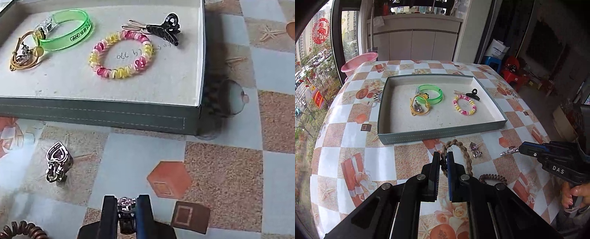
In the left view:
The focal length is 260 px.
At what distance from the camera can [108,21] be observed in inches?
12.36

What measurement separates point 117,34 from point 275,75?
177 mm

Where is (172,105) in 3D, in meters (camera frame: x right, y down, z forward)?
(0.017, -0.010, 0.180)

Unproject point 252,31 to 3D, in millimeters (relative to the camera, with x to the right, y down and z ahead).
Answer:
(130, -109, 284)

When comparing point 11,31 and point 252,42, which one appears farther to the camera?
point 11,31

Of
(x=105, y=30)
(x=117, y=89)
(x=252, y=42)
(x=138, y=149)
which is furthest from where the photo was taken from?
(x=105, y=30)

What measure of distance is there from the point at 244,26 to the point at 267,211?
22.5 centimetres

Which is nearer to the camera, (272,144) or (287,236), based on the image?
(287,236)

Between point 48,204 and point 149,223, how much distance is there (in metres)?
0.122

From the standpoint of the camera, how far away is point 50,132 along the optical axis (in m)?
0.221

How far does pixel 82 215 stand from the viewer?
6.85 inches

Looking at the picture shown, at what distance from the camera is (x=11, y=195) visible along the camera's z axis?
0.186 m

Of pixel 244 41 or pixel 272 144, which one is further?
pixel 244 41

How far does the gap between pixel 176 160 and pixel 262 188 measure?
71mm

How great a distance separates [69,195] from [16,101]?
3.80 inches

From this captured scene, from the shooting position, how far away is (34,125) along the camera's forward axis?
22.8 centimetres

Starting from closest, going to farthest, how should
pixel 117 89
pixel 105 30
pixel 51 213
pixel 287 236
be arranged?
pixel 287 236 < pixel 51 213 < pixel 117 89 < pixel 105 30

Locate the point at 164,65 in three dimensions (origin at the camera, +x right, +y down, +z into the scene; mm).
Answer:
(17, -55, 253)

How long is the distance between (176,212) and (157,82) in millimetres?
122

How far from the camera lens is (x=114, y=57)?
26.6 cm

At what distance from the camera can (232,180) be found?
0.181 metres

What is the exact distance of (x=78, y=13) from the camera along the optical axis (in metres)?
0.313

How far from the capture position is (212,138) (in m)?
0.204
